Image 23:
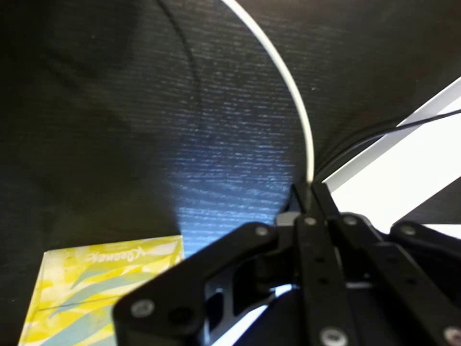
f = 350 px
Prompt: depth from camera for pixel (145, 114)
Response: 24.7 cm

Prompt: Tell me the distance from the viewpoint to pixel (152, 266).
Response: 28.2 cm

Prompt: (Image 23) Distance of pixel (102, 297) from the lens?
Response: 25.5 cm

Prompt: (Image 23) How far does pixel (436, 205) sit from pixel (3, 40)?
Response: 41.3 cm

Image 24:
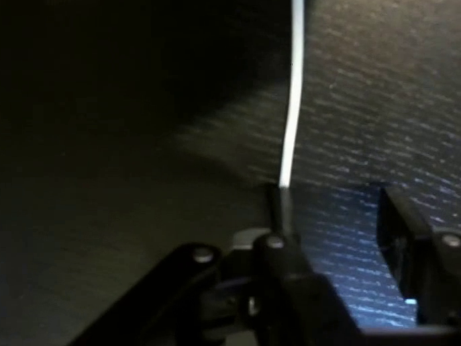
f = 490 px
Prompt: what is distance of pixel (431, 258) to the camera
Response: 13.0 cm

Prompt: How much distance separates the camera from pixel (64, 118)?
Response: 15.7 cm

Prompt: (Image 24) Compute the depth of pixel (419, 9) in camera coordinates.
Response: 14.4 cm

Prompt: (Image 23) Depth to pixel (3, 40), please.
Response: 20.5 cm

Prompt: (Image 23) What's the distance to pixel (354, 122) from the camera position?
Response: 29.2 cm

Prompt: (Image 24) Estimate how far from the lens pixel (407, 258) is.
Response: 15.0 cm

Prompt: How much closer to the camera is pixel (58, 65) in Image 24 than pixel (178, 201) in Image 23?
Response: 14.7 cm

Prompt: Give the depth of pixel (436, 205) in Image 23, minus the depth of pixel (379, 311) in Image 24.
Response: 18.3 cm

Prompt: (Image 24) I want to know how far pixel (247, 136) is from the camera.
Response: 16.2 cm

